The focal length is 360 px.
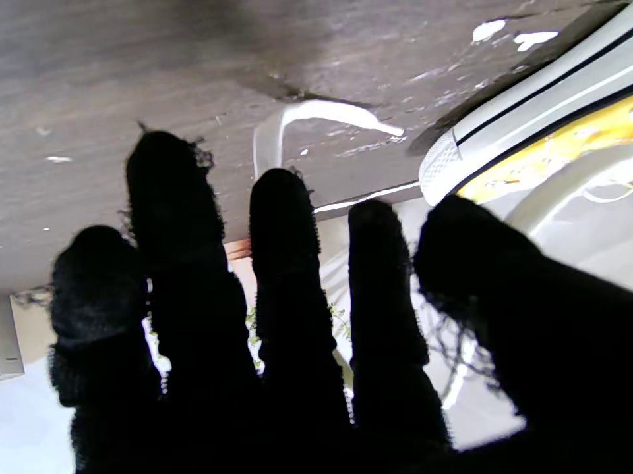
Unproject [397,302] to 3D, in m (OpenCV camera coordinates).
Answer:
(0.023, 0.019, 0.108)

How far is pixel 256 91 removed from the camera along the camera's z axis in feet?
0.464

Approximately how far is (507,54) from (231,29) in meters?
0.126

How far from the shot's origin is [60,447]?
17.77 inches

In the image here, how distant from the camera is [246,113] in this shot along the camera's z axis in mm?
156

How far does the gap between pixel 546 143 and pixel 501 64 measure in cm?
4.3

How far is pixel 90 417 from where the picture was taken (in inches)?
2.97

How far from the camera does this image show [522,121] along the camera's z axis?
0.189m

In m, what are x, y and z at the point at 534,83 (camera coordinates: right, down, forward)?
(0.103, -0.073, 0.186)

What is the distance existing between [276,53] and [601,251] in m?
0.686

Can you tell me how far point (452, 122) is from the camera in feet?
0.800

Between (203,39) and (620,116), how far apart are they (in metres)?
0.165

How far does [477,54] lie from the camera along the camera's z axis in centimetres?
16.0

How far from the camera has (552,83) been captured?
178mm

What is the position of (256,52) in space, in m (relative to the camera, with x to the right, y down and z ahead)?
(-0.020, -0.061, 0.119)

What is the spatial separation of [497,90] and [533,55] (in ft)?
0.096

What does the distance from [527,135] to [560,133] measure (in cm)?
1.3

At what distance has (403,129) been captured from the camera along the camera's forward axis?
0.746 feet
